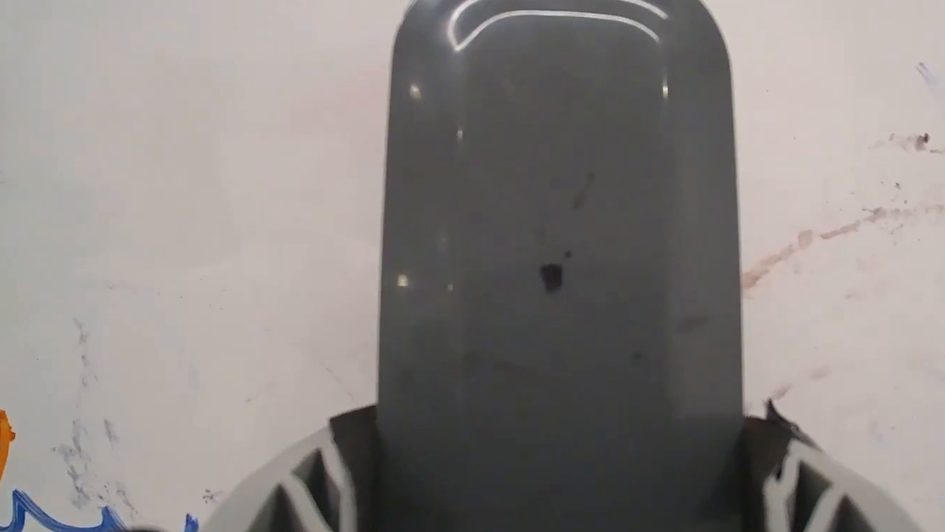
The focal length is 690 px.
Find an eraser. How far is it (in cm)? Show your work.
Position in the image: (554, 301)
Opposite edges: (379, 330), (740, 330)
Size in pixels = 740 - 379 = 361 px
Actual size ≈ 5.8 cm
Depth = focal length * actual size / size in pixels = 690 * 5.8 / 361 = 11.1 cm
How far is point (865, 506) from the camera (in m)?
0.088
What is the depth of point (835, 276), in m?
0.203
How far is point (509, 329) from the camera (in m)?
0.108
